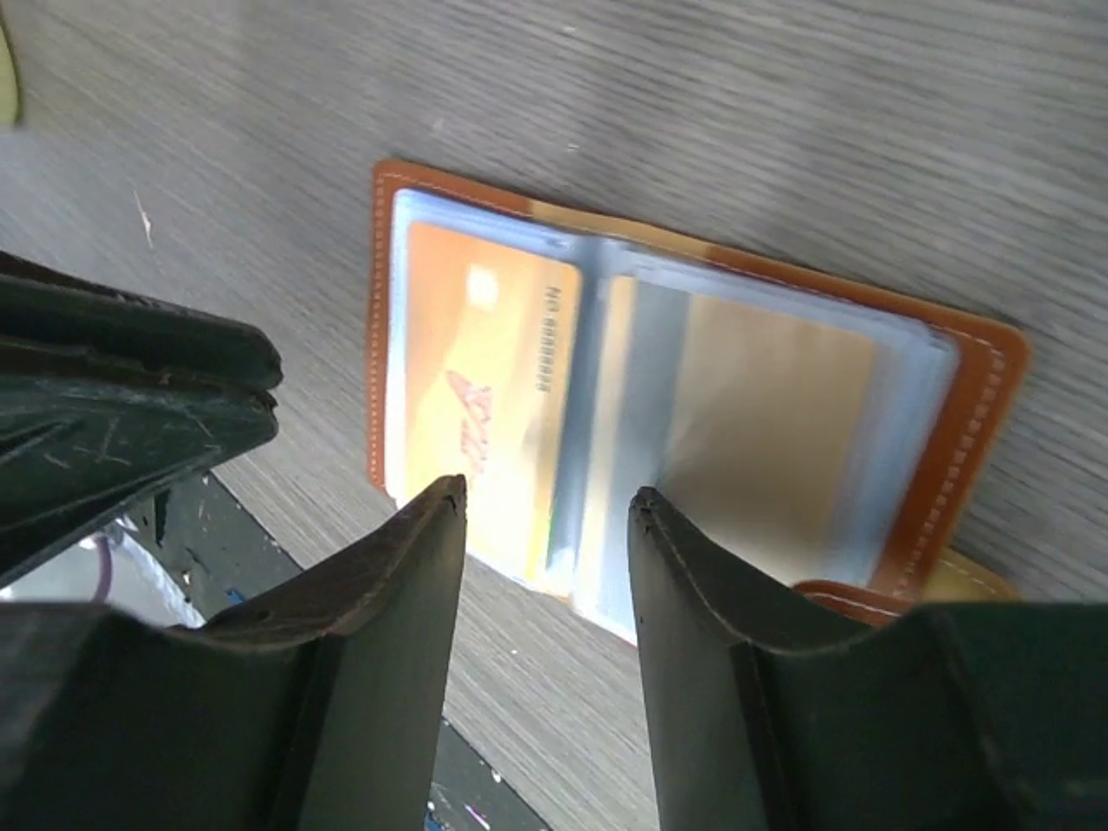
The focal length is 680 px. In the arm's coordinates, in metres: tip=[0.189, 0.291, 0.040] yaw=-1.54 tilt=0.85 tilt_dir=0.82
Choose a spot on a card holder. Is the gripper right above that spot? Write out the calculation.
Card holder: at (563, 355)
Going straight down, the gripper lands at: (584, 476)
Error right in the image: about -0.005 m
Error up in the image: about 0.028 m
Image right, in the arm's axes = (cos(yaw), sin(yaw)) = (cos(-1.54), sin(-1.54)) = (0.031, -1.000)
Image up, in the arm's axes = (-sin(yaw), cos(yaw)) = (1.000, 0.031)
Move = error right * image right + error up * image up = -0.005 * (0.031, -1.000) + 0.028 * (1.000, 0.031) = (0.028, 0.006) m
New position = tip + move = (0.189, 0.291) + (0.028, 0.006) = (0.217, 0.297) m
Distance to move = sqrt(0.028^2 + 0.006^2) = 0.029 m
Lined up (within 0.02 m)? 0.029 >= 0.02, so no
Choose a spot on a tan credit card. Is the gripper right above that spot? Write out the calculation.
Tan credit card: at (490, 303)
Going straight down, the gripper lands at: (584, 476)
Error right in the image: about -0.026 m
Error up in the image: about 0.038 m
Image right, in the arm's axes = (cos(yaw), sin(yaw)) = (cos(-1.54), sin(-1.54)) = (0.031, -1.000)
Image up, in the arm's axes = (-sin(yaw), cos(yaw)) = (1.000, 0.031)
Move = error right * image right + error up * image up = -0.026 * (0.031, -1.000) + 0.038 * (1.000, 0.031) = (0.037, 0.027) m
New position = tip + move = (0.189, 0.291) + (0.037, 0.027) = (0.226, 0.318) m
Distance to move = sqrt(0.037^2 + 0.027^2) = 0.046 m
Lined up (within 0.02 m)? 0.046 >= 0.02, so no
